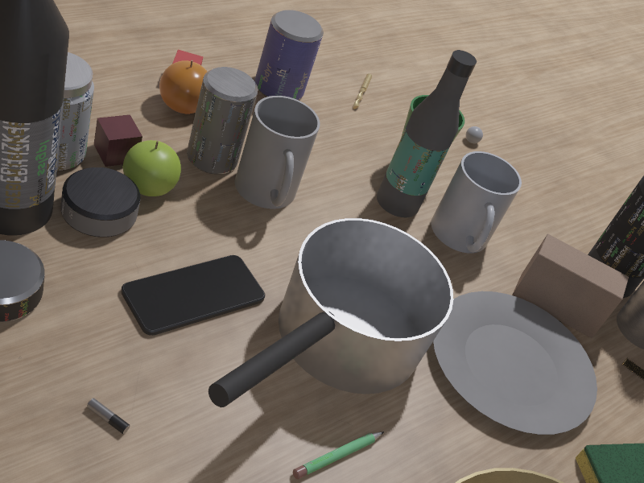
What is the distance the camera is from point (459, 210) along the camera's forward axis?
1091 millimetres

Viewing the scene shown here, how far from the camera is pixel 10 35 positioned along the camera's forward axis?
0.775 metres

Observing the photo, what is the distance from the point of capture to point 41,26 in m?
0.784

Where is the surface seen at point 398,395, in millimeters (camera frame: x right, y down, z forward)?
(82, 164, 933)

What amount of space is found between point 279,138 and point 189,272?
0.186 meters

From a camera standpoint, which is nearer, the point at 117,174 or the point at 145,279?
the point at 145,279

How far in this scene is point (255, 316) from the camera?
0.954 metres

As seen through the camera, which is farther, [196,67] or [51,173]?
[196,67]

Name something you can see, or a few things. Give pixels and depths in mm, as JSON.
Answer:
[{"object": "bottle", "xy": [426, 141], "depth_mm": 1057}, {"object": "ball", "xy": [474, 134], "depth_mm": 1291}]

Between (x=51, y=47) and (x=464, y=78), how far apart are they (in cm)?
46.6

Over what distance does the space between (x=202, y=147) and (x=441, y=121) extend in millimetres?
291

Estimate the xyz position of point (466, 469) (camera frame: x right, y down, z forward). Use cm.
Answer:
(14.7, 23.2, 89.0)

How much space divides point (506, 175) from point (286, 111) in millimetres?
293

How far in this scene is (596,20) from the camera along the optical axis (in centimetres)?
174.0

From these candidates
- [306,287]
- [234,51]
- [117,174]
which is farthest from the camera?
[234,51]

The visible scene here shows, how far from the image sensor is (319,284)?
101.0cm

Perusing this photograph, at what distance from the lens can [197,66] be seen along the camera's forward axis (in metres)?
1.141

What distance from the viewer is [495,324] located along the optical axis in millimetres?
1045
